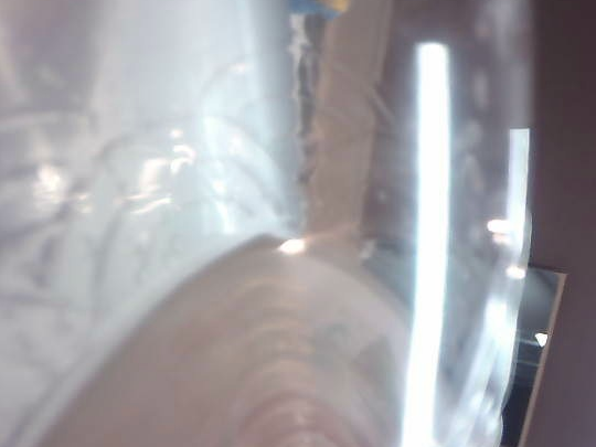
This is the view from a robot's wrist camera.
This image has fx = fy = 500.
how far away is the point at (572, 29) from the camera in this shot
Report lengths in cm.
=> 46.8
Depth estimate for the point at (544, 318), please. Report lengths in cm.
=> 50.8
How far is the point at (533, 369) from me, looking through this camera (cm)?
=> 51.8
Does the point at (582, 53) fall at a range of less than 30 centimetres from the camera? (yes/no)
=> no
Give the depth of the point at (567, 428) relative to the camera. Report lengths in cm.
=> 51.5
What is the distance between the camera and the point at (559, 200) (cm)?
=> 48.6
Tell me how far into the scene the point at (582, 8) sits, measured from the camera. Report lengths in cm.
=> 46.4
